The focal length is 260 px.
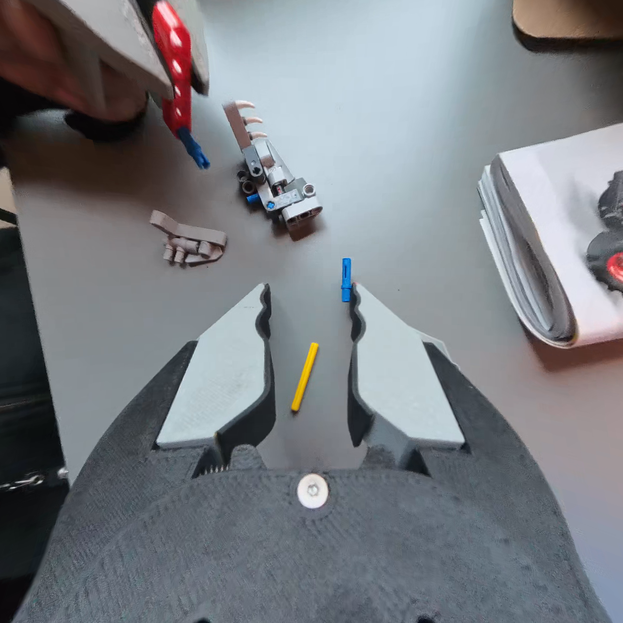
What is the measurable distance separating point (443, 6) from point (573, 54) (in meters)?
0.084

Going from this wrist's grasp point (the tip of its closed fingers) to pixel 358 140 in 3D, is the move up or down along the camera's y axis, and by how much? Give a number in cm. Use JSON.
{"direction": "up", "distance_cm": 9.5}

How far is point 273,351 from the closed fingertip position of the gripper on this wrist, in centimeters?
4.5

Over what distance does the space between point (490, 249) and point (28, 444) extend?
32.7 centimetres

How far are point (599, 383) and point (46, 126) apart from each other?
1.320ft

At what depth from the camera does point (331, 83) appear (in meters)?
0.175

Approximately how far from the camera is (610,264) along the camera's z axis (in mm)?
112

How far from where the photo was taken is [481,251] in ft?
0.485

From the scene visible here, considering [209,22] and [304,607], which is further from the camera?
[209,22]

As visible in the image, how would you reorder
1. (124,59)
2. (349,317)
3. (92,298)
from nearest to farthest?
(124,59) < (349,317) < (92,298)

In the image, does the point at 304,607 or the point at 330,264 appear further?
the point at 330,264

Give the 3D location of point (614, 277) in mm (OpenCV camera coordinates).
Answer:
(128, -14, 110)

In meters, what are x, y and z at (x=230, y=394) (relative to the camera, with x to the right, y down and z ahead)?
(-0.023, 0.023, 0.073)

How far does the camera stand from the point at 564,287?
0.369 ft

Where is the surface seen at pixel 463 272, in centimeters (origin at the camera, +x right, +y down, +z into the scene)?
(8.6, -2.2, 14.8)

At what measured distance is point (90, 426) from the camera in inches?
6.57

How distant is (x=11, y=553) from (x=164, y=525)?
0.254 meters

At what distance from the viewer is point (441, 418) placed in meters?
0.068

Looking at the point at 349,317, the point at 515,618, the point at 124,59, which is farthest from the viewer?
the point at 349,317

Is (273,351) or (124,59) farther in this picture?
(273,351)

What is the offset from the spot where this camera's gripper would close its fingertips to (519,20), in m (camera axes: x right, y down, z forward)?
(0.125, -0.161, 0.005)

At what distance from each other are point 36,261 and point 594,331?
0.329m

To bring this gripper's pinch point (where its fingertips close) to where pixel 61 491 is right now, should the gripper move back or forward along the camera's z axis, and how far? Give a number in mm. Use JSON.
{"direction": "forward", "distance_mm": 43}

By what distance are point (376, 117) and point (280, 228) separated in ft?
0.309

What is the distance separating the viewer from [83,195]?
7.50 inches

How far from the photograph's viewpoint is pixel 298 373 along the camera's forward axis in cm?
15.3

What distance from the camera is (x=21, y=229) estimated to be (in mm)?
194
